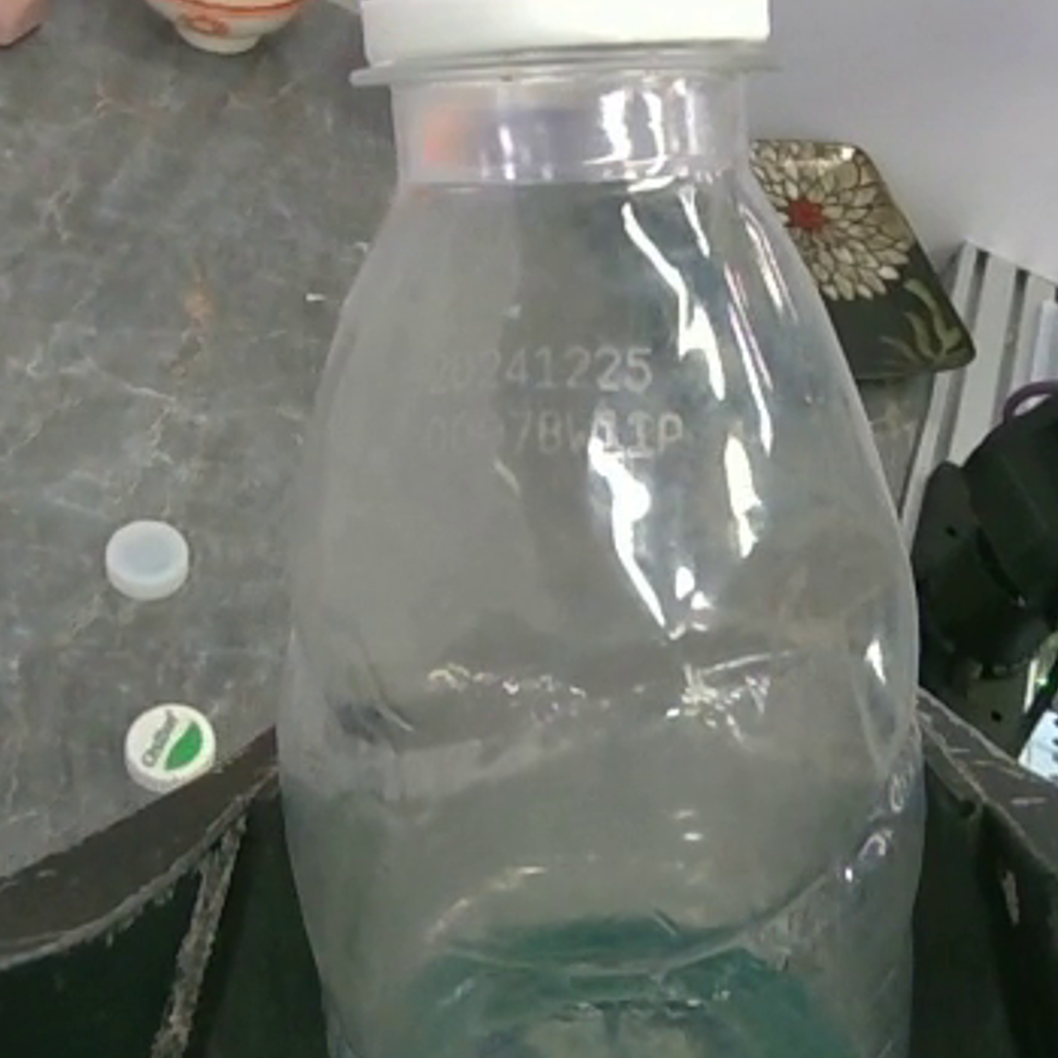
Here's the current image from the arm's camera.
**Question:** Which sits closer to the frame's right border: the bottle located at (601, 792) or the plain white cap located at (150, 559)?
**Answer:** the bottle

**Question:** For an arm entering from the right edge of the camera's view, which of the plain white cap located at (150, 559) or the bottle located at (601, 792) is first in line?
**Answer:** the bottle

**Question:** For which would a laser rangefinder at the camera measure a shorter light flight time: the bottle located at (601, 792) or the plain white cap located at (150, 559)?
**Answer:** the bottle

